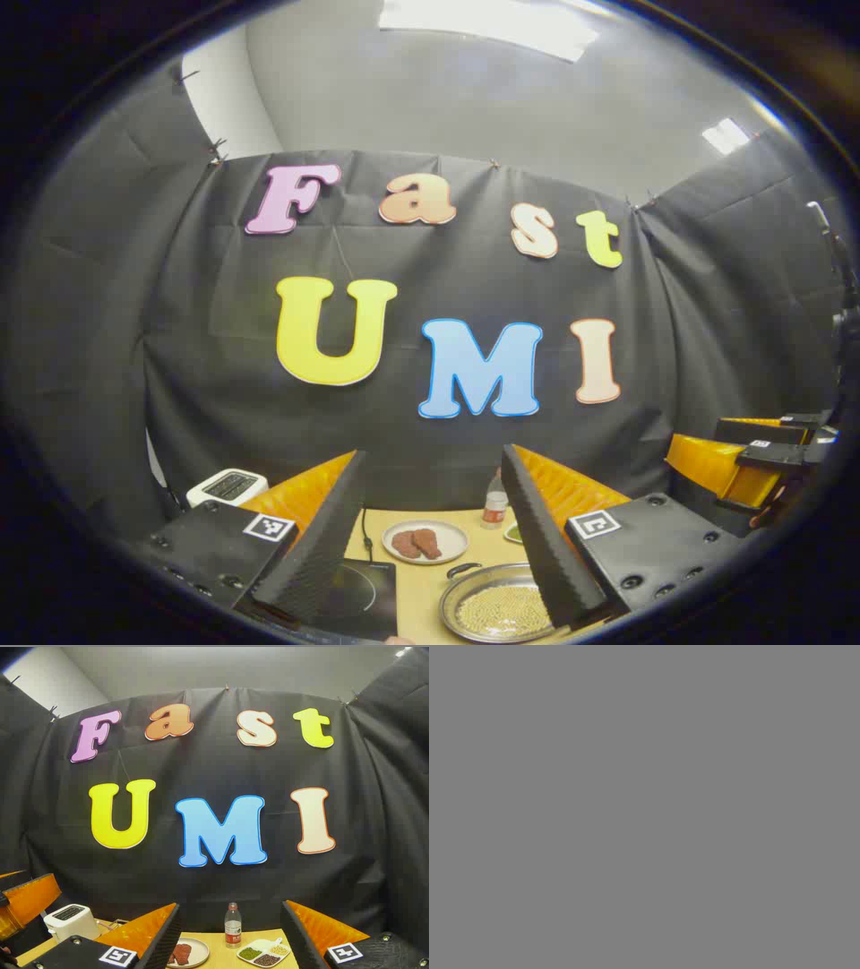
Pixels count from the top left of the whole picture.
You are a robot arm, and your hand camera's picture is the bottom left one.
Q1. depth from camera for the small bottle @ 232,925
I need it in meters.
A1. Close to 0.571 m.

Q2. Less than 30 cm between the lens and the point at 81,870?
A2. No.

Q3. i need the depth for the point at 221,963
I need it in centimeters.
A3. Maybe 45.7 cm.

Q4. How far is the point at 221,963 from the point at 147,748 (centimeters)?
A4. Roughly 100.6 cm in a straight line.

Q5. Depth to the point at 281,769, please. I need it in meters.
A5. Around 0.801 m.

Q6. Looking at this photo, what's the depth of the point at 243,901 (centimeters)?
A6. Maybe 70.3 cm.

